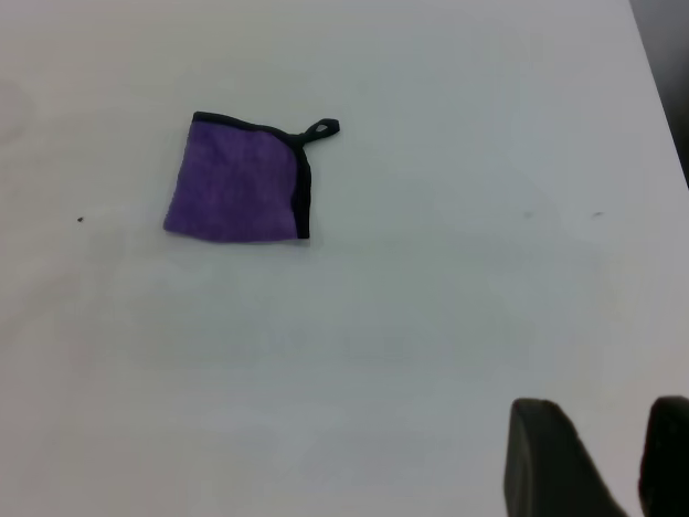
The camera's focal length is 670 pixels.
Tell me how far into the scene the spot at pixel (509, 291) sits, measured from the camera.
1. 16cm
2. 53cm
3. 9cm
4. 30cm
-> 2. 53cm
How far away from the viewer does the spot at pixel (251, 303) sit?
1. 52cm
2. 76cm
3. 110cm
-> 1. 52cm
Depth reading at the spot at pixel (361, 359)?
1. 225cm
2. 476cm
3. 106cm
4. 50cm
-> 4. 50cm
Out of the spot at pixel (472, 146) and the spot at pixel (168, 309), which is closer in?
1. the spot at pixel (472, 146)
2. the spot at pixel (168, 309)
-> 2. the spot at pixel (168, 309)
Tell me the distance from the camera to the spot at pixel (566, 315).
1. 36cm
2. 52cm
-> 2. 52cm
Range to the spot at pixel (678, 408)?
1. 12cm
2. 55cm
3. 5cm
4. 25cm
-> 1. 12cm
